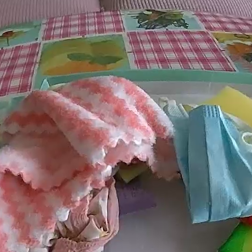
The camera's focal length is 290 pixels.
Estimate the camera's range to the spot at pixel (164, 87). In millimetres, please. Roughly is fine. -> 295 millimeters.
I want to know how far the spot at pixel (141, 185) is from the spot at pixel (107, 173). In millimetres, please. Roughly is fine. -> 51 millimeters.
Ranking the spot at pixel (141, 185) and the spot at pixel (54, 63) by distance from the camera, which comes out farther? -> The spot at pixel (54, 63).
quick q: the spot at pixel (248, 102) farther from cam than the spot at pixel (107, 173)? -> Yep.
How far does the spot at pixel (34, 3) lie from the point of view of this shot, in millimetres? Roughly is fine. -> 554 millimeters.
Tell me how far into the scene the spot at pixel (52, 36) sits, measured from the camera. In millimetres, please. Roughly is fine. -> 416 millimeters.
